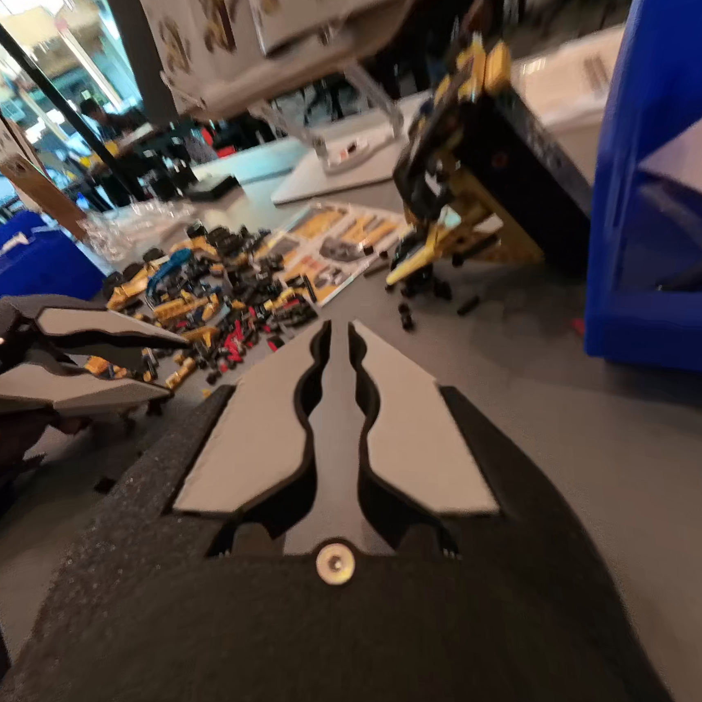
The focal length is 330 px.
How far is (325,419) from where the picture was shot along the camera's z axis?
8.19 inches

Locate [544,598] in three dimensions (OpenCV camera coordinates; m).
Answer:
(0.030, 0.039, 0.052)

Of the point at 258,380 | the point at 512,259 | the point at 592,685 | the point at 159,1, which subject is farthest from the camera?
the point at 159,1

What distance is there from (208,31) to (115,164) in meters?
1.567

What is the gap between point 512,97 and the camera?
160 millimetres

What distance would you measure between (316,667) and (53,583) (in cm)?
27.9

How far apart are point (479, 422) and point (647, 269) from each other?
17.3 cm

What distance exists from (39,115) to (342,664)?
701.3 cm

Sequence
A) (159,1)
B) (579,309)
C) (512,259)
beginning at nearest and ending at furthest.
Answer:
(579,309) → (512,259) → (159,1)

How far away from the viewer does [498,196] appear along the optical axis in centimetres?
17.3

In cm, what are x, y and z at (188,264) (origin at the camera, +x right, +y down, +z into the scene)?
(-22.9, -12.0, 45.8)

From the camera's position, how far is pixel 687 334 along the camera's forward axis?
0.374 ft

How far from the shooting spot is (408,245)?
0.240m

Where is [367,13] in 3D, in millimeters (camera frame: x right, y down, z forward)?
(13, -273, 271)

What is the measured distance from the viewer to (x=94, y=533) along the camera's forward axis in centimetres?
5.8

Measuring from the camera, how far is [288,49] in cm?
30.8

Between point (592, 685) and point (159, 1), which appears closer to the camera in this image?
point (592, 685)

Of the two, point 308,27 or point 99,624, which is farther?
point 308,27

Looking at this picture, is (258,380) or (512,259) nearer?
(258,380)

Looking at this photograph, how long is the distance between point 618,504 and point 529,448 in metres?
0.035

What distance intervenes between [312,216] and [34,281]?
448mm

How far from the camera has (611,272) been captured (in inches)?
4.67

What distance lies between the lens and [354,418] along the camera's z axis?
0.657 ft
